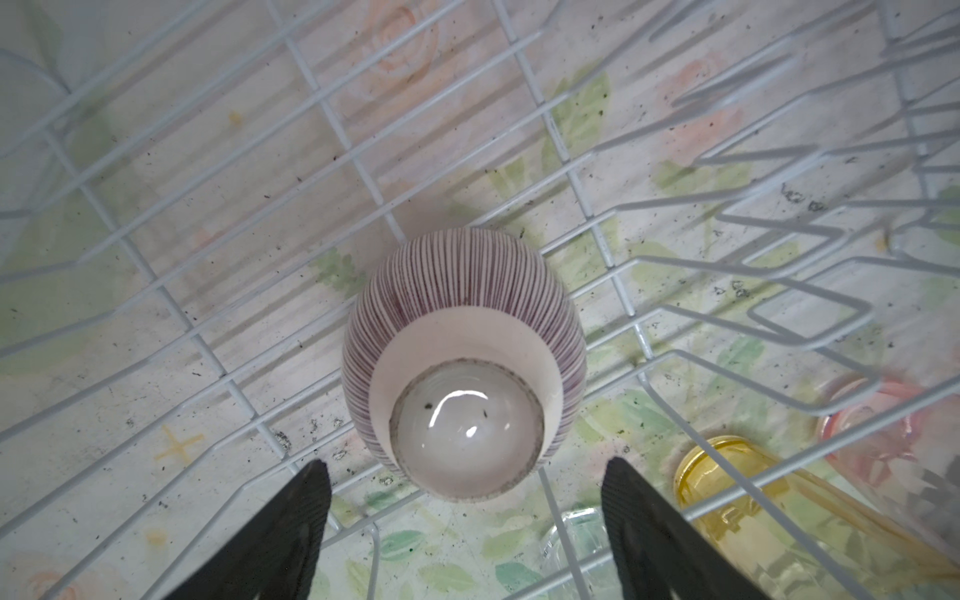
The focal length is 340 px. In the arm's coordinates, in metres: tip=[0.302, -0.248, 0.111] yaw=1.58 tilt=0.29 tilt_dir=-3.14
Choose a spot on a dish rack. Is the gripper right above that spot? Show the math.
Dish rack: pixel (841, 69)
Where the gripper would land: (464, 447)
Offset right in the picture ~ 0.188 m
Offset up in the picture ~ 0.138 m
Picture right, in the arm's axes = (cos(yaw), sin(yaw)) = (cos(1.58), sin(1.58)) = (-0.009, 1.000)
Picture up, in the arm's axes = (-sin(yaw), cos(yaw)) = (-1.000, -0.009)
Move = offset right * picture right + offset up * picture up = 0.188 * (-0.009, 1.000) + 0.138 * (-1.000, -0.009) = (-0.140, 0.187) m
New position = tip + move = (0.302, -0.248) + (-0.140, 0.187) = (0.162, -0.061) m
Distance to move = sqrt((-0.140)**2 + 0.187**2) = 0.234 m
Lined up (within 0.02 m)? 0.234 >= 0.02, so no
